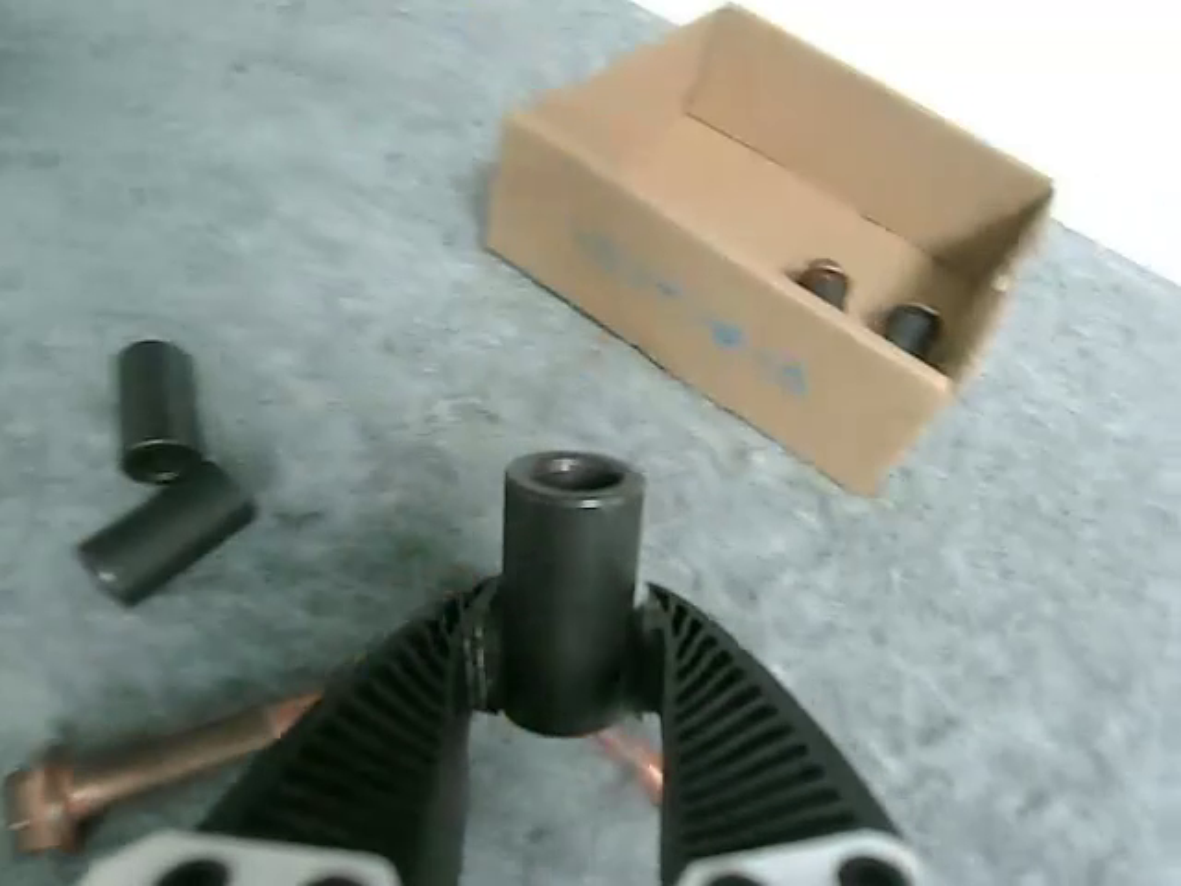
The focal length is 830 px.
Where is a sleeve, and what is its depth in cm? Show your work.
Position in the image: (572, 587)
Edge pixels: (501, 589), (636, 598)
Span in pixels = sqrt((636 - 501)^2 + (598 - 589)^2) = 135 px
True span ≈ 1.8 cm
Depth = focal length * true span / span in pixels = 830 * 1.8 / 135 = 11.1 cm
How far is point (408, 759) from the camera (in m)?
0.088
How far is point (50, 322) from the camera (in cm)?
22.5
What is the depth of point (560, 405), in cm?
25.1
